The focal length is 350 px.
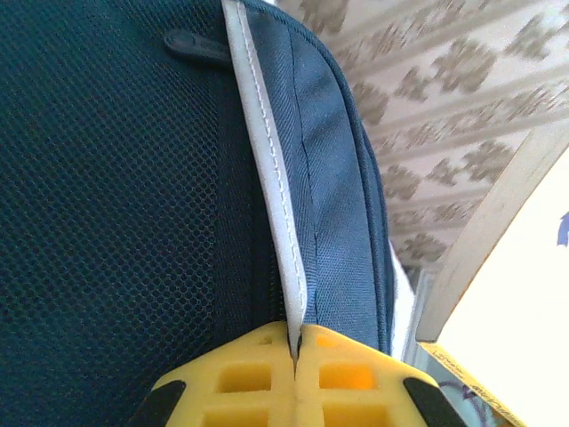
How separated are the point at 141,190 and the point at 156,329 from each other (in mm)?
39

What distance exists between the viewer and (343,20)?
45.8 centimetres

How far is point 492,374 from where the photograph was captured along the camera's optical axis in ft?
0.549

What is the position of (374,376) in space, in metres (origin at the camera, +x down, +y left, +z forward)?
(0.031, -0.017, 0.066)

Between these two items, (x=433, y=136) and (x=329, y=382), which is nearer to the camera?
(x=329, y=382)

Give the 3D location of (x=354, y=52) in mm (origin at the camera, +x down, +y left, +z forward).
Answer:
(-223, -92, 475)

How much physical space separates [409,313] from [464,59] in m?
0.385

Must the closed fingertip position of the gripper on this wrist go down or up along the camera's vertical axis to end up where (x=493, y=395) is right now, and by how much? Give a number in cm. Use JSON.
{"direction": "down", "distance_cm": 5.5}

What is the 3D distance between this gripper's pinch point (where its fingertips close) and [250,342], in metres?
0.019

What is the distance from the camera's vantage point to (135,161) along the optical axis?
0.101 meters

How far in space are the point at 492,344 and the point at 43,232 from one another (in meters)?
0.190

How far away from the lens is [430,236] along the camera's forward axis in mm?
597

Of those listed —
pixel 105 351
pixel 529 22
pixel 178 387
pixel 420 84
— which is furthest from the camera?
pixel 420 84

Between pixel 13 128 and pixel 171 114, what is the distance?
0.041 m

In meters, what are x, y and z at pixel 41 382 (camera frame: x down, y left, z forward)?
(0.039, 0.057, 0.079)

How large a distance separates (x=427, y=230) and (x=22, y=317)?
0.596 metres

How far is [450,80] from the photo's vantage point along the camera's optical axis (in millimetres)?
445

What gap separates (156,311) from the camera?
3.62 inches

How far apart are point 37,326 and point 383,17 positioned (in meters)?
0.484

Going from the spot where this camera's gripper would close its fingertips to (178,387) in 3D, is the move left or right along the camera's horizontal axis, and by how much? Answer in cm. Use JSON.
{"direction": "left", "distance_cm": 2.2}

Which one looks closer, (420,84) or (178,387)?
(178,387)

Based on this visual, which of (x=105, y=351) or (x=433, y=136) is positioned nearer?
(x=105, y=351)

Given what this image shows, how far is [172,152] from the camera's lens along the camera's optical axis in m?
0.106

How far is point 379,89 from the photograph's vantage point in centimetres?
49.0

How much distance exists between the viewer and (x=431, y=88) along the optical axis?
46.0 cm

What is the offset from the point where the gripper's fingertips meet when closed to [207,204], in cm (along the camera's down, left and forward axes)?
(-3.7, 2.6, 1.1)

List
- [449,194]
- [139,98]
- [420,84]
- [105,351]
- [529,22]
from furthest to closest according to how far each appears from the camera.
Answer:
1. [449,194]
2. [420,84]
3. [529,22]
4. [139,98]
5. [105,351]
